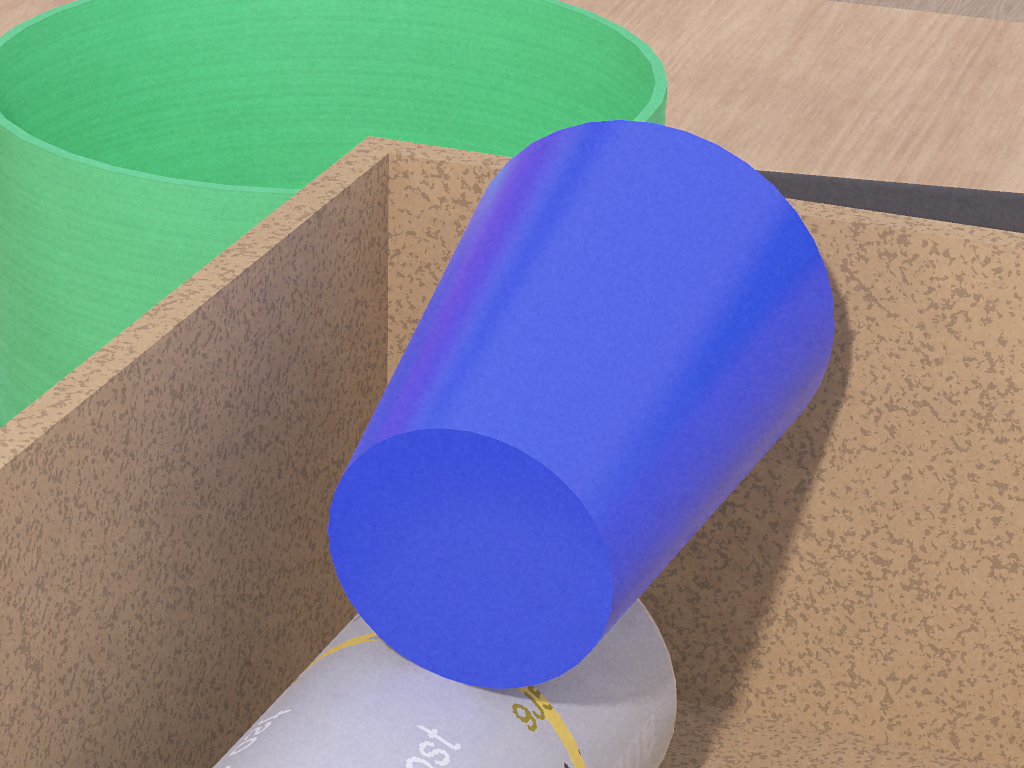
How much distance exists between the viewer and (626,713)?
73.3 centimetres

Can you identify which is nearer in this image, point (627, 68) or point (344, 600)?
point (344, 600)

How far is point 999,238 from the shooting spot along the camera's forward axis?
30.21 inches

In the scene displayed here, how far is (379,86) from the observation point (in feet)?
3.340

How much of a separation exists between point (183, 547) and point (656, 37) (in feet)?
1.834

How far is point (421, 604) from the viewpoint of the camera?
0.694 metres

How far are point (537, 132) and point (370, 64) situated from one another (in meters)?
0.050

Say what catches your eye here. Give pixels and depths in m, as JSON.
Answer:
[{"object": "cup", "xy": [578, 399], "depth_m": 0.683}]

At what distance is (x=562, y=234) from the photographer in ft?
2.358

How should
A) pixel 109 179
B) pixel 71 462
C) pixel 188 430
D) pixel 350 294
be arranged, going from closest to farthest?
pixel 71 462
pixel 188 430
pixel 350 294
pixel 109 179

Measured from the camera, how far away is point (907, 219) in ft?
2.547

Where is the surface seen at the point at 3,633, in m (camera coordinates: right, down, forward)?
(-0.089, 0.044, 0.669)

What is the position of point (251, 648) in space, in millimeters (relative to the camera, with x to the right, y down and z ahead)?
(-53, 54, 779)

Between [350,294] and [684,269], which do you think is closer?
[684,269]

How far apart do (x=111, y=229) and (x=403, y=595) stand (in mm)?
206

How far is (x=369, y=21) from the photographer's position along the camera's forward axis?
3.319 feet

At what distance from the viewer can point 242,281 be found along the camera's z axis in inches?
29.29
